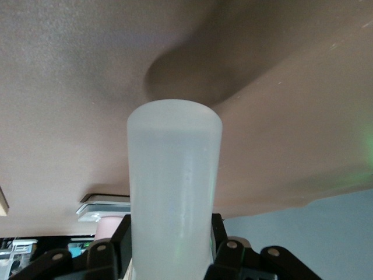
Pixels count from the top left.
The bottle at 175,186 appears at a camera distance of 132 mm.
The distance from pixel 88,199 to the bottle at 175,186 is 394 mm.
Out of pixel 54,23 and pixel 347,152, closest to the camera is pixel 54,23.
